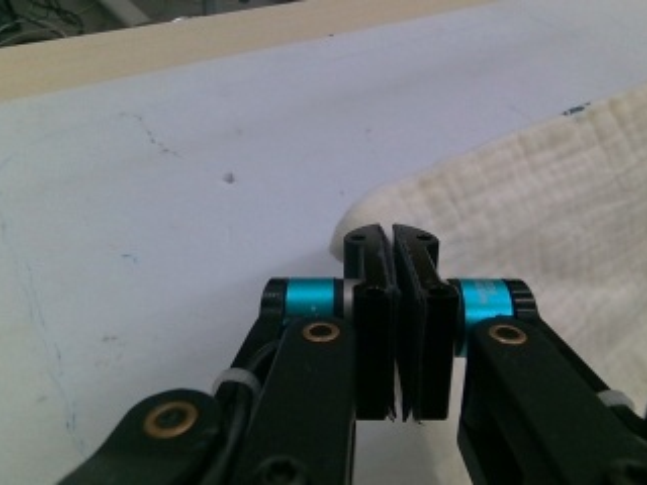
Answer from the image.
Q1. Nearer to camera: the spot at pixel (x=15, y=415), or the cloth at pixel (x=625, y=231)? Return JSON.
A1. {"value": "spot at pixel (x=15, y=415)"}

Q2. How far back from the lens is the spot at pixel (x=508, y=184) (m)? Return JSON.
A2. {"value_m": 0.170}

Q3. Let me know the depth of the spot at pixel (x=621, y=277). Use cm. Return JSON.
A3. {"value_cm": 18.8}

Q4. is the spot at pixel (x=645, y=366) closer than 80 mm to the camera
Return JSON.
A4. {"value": false}

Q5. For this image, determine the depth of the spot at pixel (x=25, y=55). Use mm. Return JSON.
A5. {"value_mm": 249}

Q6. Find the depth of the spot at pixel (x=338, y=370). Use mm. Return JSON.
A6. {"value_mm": 63}

